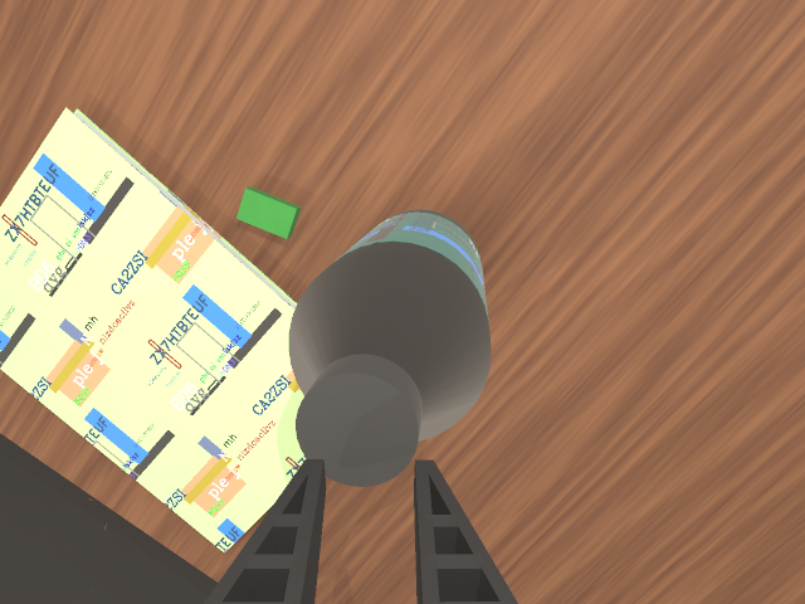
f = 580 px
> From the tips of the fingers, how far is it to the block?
20.5 cm
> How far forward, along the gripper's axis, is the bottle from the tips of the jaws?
4.0 cm
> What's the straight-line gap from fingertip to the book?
24.4 cm
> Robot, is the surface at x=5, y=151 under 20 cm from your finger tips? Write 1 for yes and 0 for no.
0
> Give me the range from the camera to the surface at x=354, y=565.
37.4 cm
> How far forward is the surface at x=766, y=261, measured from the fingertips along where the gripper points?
16.7 cm
